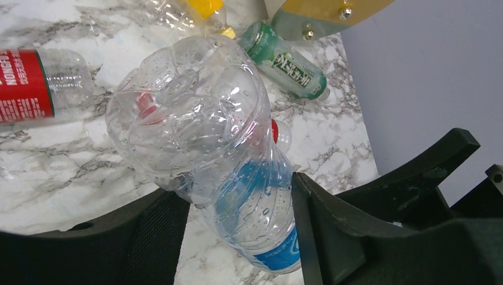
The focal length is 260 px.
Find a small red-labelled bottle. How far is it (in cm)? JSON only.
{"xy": [46, 81], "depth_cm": 21.9}
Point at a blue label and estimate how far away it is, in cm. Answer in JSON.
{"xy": [280, 257], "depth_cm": 16.1}
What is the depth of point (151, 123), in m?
0.10
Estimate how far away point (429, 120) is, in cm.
61.6
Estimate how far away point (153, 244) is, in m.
0.09
